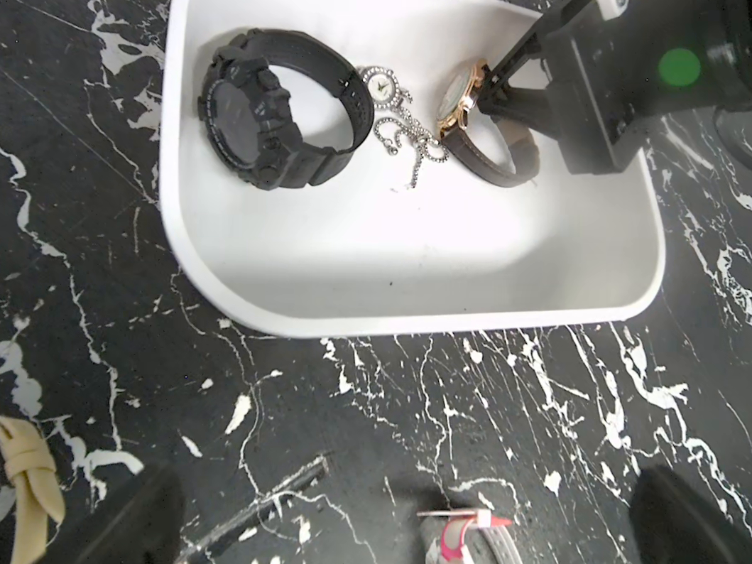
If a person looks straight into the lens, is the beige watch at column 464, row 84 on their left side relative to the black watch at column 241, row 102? Yes
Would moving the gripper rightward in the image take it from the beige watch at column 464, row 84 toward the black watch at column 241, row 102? No
